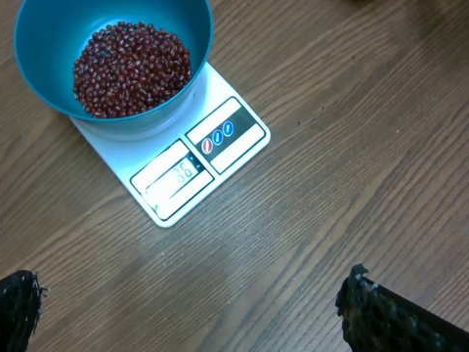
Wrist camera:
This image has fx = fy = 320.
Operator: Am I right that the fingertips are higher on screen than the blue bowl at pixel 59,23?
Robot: No
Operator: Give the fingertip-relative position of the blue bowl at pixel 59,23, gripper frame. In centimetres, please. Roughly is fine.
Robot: Left: 13 cm, then up: 7 cm, then forward: 27 cm
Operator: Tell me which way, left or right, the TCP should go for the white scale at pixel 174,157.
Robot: Left
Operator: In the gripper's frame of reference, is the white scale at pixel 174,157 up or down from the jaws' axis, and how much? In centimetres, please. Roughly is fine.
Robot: Down: 5 cm
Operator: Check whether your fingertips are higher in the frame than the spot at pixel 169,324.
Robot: Yes
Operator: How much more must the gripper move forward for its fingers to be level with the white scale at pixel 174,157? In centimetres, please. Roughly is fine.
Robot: 23 cm
